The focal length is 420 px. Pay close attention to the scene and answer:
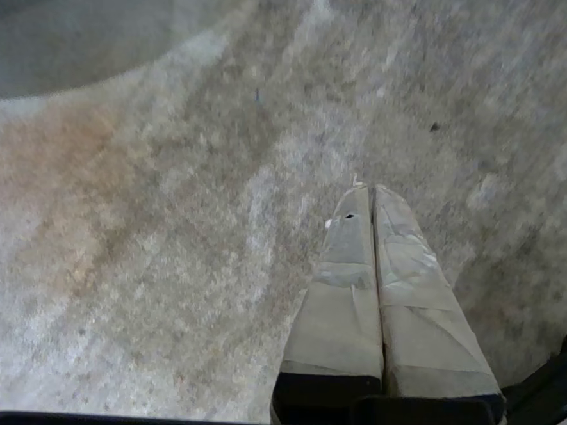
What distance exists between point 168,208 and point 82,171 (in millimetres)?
133

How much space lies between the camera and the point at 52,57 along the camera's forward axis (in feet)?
2.057

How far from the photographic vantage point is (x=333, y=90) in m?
0.571

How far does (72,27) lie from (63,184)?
8.74 inches

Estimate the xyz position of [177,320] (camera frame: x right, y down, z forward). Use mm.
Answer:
(-146, 152, 592)

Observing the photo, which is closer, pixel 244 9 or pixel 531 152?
pixel 531 152

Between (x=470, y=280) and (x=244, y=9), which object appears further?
(x=244, y=9)

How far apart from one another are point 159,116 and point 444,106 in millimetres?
397

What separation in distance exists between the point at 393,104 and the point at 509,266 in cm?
27.5

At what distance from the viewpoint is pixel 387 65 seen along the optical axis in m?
0.561

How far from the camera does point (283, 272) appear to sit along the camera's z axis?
574 millimetres

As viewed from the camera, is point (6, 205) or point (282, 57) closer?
point (282, 57)

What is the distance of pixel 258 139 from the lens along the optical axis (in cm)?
58.3

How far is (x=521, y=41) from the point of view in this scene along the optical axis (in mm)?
537

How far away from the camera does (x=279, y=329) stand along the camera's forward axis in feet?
1.877

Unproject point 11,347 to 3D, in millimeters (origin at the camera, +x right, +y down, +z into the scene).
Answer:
(-380, 191, 625)

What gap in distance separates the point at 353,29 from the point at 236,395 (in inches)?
21.02

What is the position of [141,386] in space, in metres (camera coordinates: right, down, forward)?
(-0.196, 0.244, 0.597)

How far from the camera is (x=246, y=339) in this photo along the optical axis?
578 mm

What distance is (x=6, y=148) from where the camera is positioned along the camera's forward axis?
63.3 centimetres

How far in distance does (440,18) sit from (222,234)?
425 millimetres
